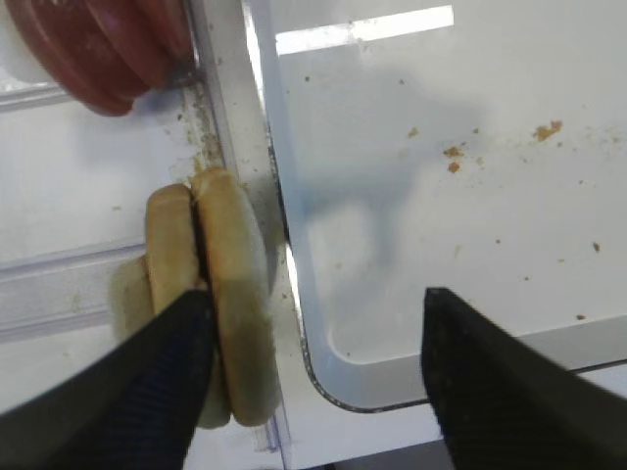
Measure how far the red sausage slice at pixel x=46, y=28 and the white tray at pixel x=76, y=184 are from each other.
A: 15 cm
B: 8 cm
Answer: B
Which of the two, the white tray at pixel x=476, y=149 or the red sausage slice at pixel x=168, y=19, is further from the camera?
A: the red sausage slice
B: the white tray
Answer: B
